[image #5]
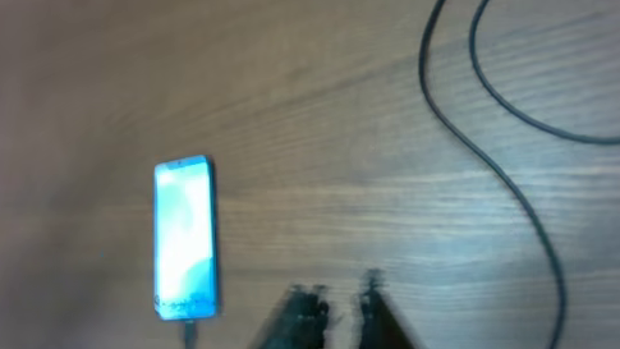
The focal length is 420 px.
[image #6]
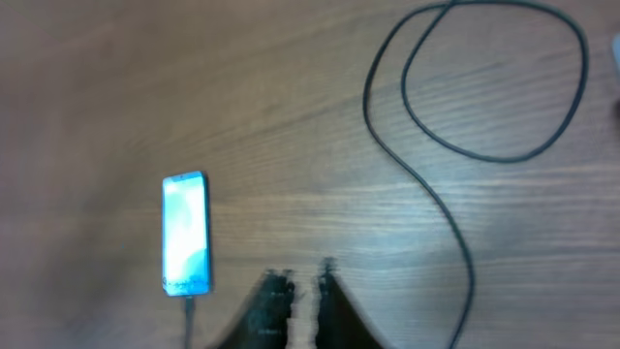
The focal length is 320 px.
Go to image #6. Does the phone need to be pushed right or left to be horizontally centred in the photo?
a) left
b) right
b) right
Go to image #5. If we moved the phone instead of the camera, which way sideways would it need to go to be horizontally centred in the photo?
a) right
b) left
a) right
